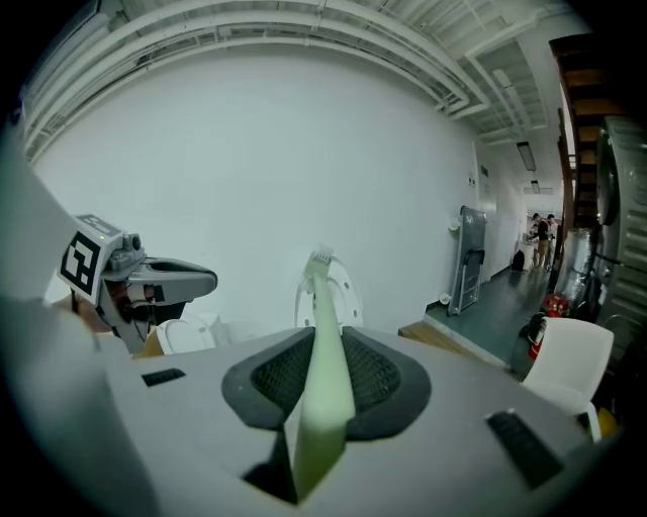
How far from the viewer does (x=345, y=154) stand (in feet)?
2.95

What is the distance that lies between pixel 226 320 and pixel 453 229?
2.11 metres

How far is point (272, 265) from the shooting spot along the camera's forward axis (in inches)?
35.03

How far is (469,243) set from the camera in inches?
47.26

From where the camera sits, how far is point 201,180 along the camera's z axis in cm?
68.3

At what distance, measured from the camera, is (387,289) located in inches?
47.11

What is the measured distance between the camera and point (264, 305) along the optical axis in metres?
0.91

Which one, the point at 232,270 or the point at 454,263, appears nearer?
the point at 232,270

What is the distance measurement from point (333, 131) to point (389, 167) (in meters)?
0.48

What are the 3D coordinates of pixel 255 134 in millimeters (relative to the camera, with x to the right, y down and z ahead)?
(-427, -711, 720)

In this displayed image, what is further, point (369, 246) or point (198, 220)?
point (369, 246)

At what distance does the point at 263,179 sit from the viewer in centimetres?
79.1

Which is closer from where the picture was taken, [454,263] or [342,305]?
[342,305]

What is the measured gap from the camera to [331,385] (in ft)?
0.23

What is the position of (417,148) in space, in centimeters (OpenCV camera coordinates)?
(78.0, -91.7, 105.6)

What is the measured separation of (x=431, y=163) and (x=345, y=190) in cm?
96.5

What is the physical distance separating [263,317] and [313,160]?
41.72 inches
